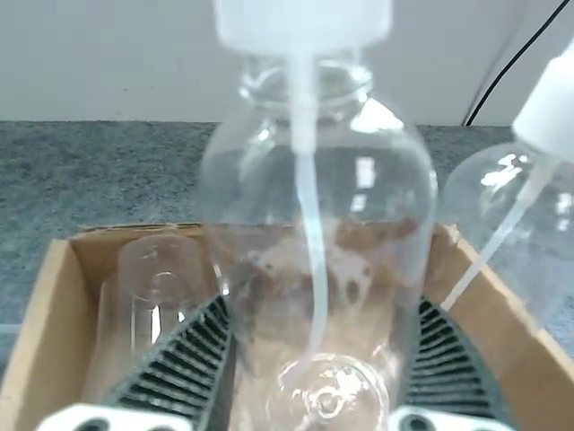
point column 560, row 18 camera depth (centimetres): 33.1
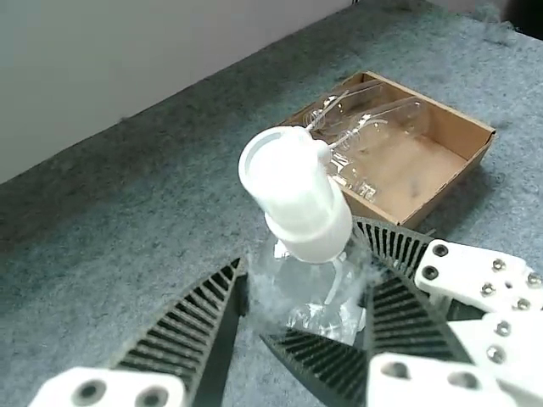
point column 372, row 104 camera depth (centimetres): 40.1
